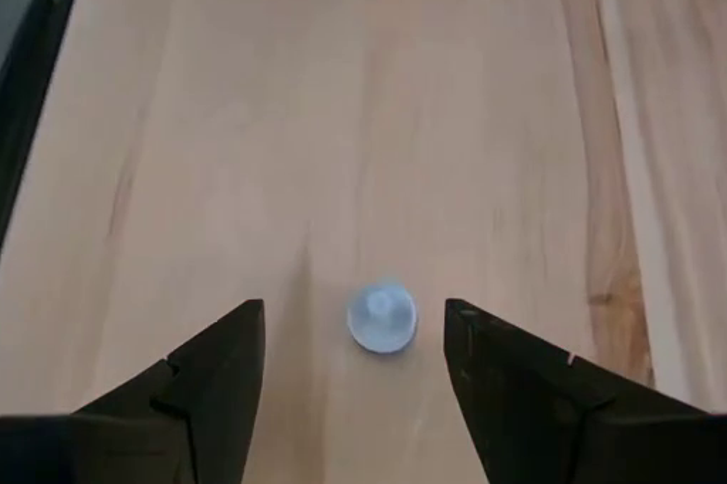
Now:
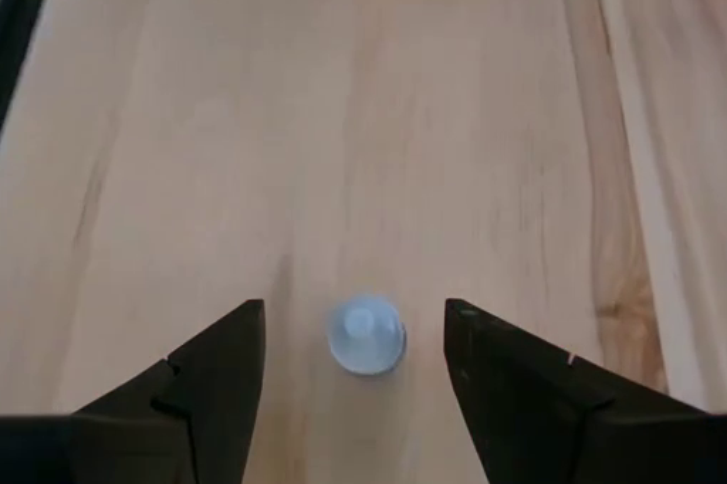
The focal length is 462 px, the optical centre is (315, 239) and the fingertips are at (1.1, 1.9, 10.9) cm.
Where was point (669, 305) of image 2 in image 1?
[656, 294]
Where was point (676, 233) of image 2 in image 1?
[664, 226]
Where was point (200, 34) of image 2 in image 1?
[222, 37]
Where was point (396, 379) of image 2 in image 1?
[407, 362]
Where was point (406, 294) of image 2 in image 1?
[416, 283]
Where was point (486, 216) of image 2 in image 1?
[489, 212]
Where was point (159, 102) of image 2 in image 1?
[184, 104]
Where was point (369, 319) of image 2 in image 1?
[387, 299]
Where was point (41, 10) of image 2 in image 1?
[71, 13]
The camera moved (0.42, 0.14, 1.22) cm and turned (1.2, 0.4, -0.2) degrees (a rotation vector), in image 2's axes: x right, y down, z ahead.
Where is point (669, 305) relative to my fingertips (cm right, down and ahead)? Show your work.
In image 1: (656, 294)
Lens distortion: small
Without the rotation = (656, 294) rotated by (-1.2, -0.4, 0.2) degrees = (652, 305)
Shift in x = 652 − 669 = -17 px
Pixels from centre = 652 − 315 = 337 px
Depth = (focal length × move right − pixels from centre × move ahead) / shift = (462 × 0.42 − 337 × 1.22) / (-17) = (194.04 − 411.14) / (-17) = -217.1 / (-17) = 12.8 cm
Right of the camera ≈ 10.0 cm
Down from the camera ≈ 1.9 cm
From the fingertips = (right, down, depth) − fingertips = (10.0, 1.9, 12.8) − (1.1, 1.9, 10.9) = (8.9, 0.0, 1.9) cm
Between the fingers? no
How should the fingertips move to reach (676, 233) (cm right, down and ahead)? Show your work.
In image 1: (664, 226)
Lens distortion: small
Without the rotation = (664, 226) rotated by (-1.2, -0.4, 0.2) degrees = (659, 237)
Shift in x = 659 − 676 = -17 px
Pixels from centre = 659 − 315 = 344 px
Depth = (focal length × move right − pixels from centre × move ahead) / shift = (462 × 0.42 − 344 × 1.22) / (-17) = (194.04 − 419.68) / (-17) = -225.64 / (-17) = 13.3 cm
Right of the camera = (x − centre x) × depth / focal length = (676 − 315) × 13.3 / 462 = 10.4 cm
Down from the camera = (y − centre y) × depth / focal length = (233 − 239) × 13.3 / 462 = -0.2 cm
From the fingertips = (right, down, depth) − fingertips = (10.4, -0.2, 13.3) − (1.1, 1.9, 10.9) = (9.3, -2.1, 2.4) cm
Between the fingers? no
